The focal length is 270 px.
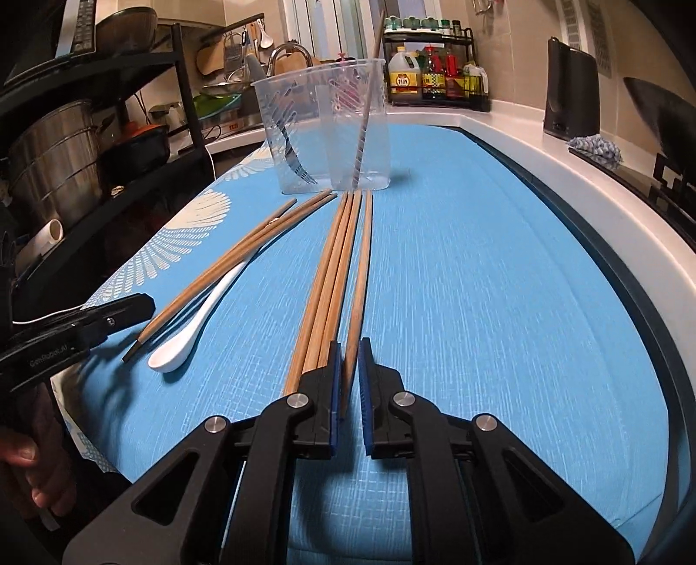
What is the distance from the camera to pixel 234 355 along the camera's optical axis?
137 mm

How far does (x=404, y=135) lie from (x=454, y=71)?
0.705 metres

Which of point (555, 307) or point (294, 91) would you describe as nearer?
point (555, 307)

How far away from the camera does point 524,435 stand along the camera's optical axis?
0.083m

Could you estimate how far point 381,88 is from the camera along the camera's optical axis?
222 millimetres

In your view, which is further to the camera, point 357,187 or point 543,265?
point 357,187

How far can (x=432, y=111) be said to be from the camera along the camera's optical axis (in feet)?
2.211

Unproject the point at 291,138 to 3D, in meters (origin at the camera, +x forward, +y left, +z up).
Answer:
(0.280, 0.068, 0.175)

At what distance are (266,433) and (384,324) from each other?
93mm

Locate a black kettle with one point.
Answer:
(570, 87)

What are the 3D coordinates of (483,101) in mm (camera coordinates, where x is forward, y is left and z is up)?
(744, -516, 705)

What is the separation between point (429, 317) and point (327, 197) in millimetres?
196

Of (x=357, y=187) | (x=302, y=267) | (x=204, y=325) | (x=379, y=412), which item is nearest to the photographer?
(x=379, y=412)

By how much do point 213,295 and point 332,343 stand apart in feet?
0.337

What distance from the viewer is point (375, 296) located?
0.162 m

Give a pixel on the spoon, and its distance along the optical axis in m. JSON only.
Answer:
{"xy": [192, 330], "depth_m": 0.145}

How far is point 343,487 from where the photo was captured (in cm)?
8.2

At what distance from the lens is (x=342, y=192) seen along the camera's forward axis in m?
0.300

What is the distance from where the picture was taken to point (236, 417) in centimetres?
10.8
